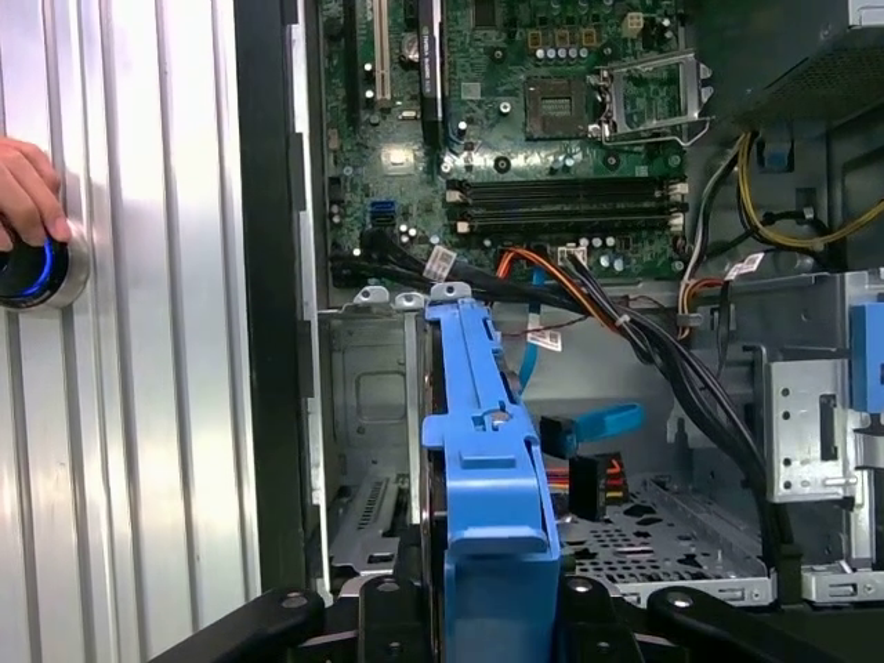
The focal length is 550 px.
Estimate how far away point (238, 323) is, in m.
0.40
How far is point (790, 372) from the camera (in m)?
0.23
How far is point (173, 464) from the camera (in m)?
0.40
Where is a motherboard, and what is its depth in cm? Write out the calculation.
Pixel: (474, 111)
Opposite edges: (327, 143), (676, 138)
Size in the image = √((676 - 327)² + (143 - 138)²) = 349 px
Physical size ≈ 23.3 cm
Distance from the camera = focal length · physical size / size in the image = 550 · 23.3 / 349 = 36.7 cm
